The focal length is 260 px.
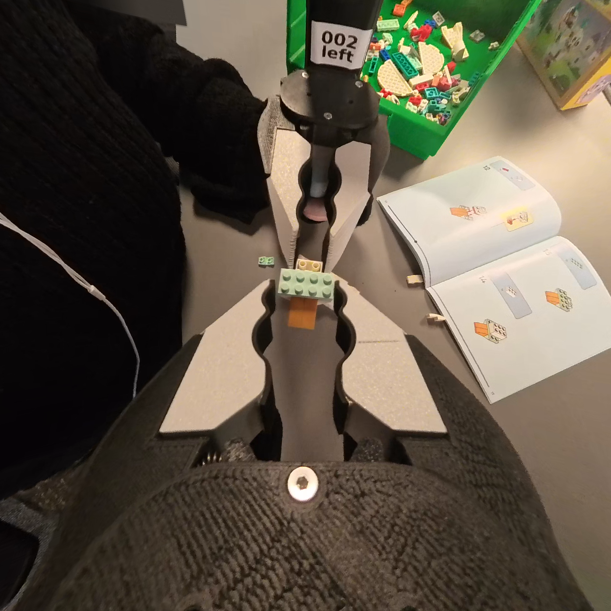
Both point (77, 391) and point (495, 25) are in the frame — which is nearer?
point (77, 391)

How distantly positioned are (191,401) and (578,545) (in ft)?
1.144

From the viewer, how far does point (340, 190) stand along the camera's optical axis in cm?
16.7

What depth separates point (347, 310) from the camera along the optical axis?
10.8cm

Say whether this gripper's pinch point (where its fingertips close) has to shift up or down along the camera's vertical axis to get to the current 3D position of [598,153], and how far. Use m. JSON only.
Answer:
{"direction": "up", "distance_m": 0.179}

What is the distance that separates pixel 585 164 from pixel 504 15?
9.37 inches

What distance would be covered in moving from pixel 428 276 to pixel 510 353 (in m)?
0.110

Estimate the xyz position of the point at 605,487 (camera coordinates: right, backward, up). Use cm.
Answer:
(26.7, -22.8, -16.2)

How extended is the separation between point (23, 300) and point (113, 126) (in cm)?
13.4

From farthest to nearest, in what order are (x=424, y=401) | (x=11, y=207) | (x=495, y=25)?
(x=495, y=25) > (x=11, y=207) > (x=424, y=401)

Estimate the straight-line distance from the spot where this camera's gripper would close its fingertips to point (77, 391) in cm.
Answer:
19.3

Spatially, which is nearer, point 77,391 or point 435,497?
point 435,497

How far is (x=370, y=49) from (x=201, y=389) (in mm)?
497

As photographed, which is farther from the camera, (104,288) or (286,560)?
(104,288)

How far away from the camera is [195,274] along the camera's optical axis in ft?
0.922

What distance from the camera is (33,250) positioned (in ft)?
0.469

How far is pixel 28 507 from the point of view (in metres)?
0.306

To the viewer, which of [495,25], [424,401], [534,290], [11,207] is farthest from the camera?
[495,25]

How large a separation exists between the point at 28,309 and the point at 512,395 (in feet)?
1.256

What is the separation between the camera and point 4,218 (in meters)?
0.128

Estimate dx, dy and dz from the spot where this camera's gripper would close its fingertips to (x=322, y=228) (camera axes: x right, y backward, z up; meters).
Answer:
(0.020, -0.143, 0.076)

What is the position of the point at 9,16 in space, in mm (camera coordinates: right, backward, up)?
(-156, -135, 152)

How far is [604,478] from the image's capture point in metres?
0.230

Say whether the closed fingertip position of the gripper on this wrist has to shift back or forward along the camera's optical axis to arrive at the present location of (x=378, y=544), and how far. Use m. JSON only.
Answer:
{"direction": "back", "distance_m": 0.111}

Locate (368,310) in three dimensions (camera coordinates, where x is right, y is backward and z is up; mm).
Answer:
(27, -108, -2)

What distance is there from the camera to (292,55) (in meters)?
0.294

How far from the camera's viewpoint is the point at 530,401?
247mm
